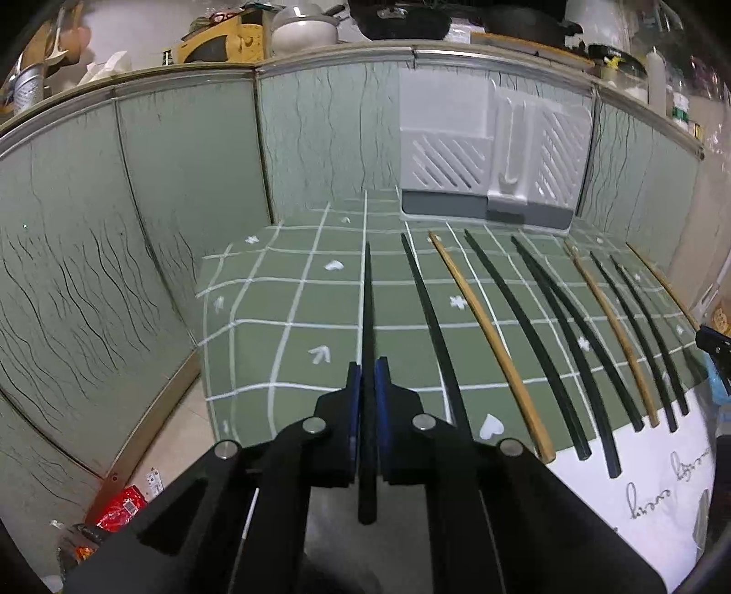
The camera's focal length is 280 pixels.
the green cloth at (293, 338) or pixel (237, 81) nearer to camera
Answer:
The green cloth at (293, 338).
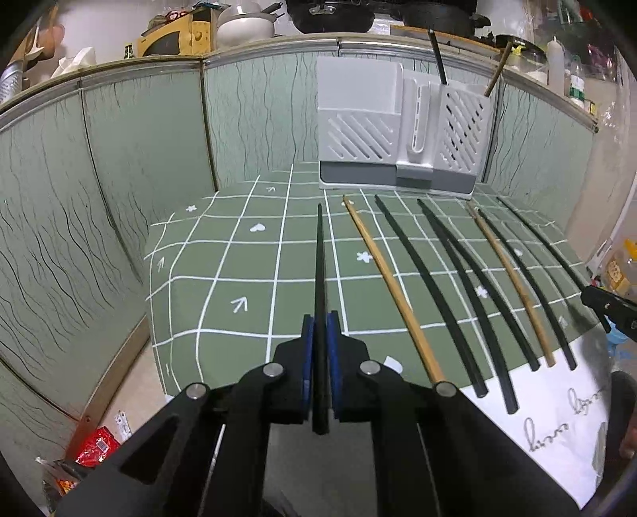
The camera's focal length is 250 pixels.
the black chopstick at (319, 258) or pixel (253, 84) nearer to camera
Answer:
The black chopstick at (319, 258).
